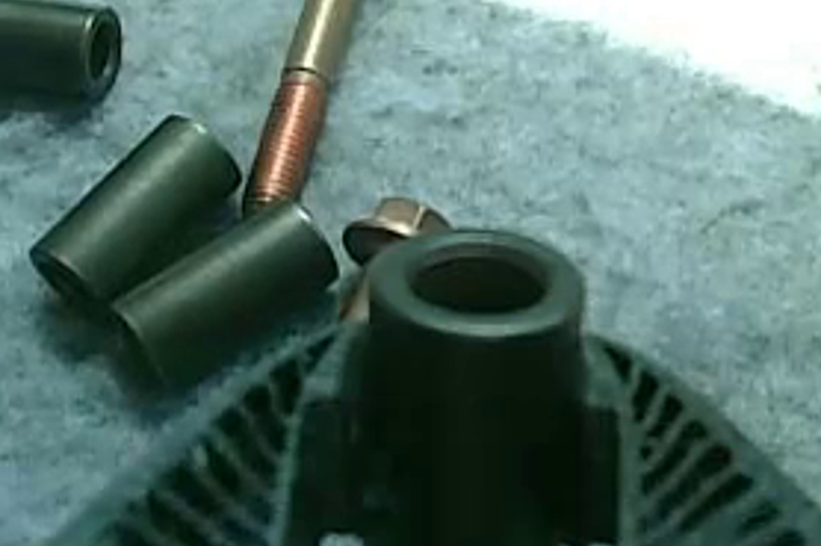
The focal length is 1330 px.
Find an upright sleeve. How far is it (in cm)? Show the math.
Location: (471, 467)
Edge pixels: (349, 448), (583, 448)
Span in the image = 583 − 349 = 234 px
Physical span ≈ 2.1 cm
Depth = focal length × physical span ÷ span in the image = 1330 × 2.1 ÷ 234 = 11.9 cm
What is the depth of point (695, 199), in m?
0.250
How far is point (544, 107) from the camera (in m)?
0.261
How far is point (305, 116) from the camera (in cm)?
24.8
